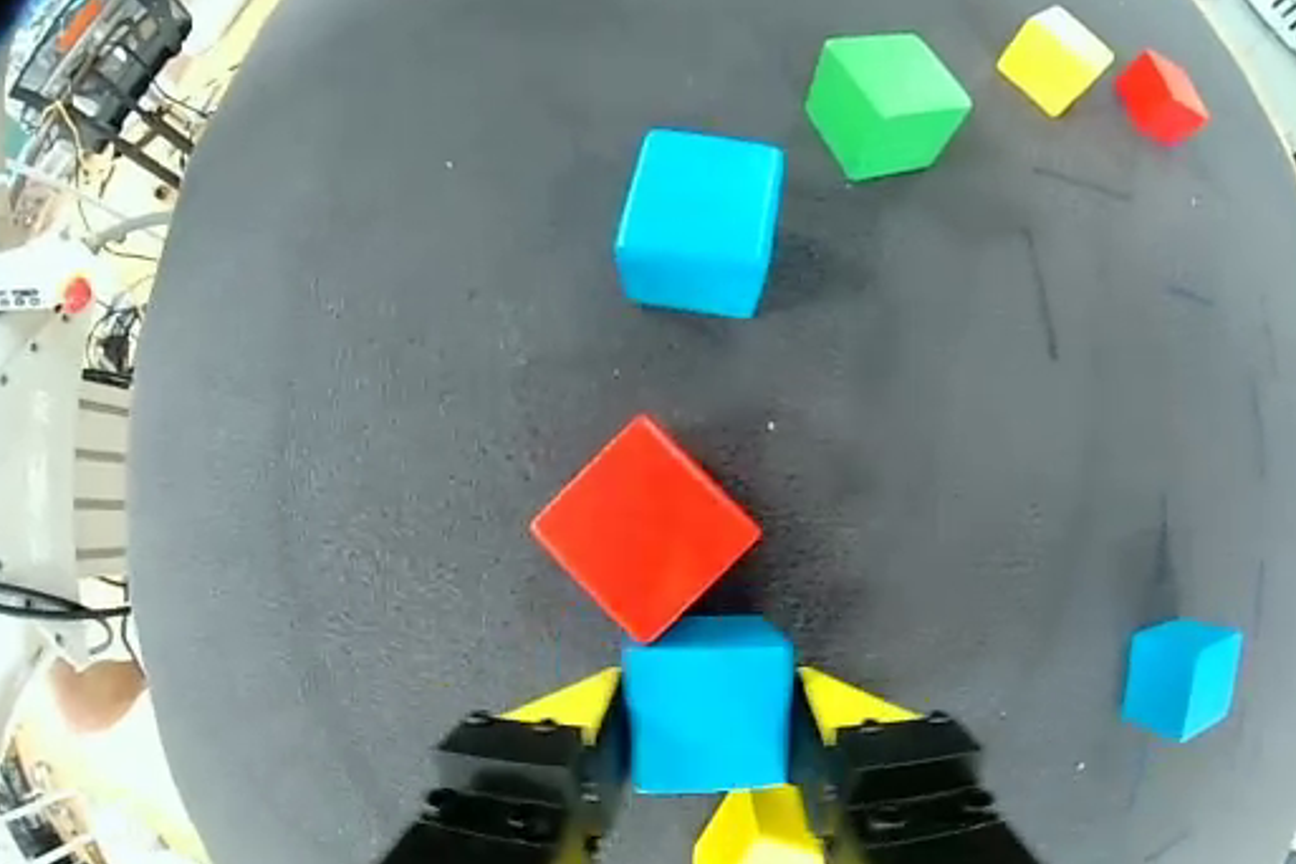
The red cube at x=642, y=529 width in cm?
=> 3.0 centimetres
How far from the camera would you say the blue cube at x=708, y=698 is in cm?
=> 8.7 centimetres
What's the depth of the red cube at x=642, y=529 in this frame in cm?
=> 8.9 centimetres
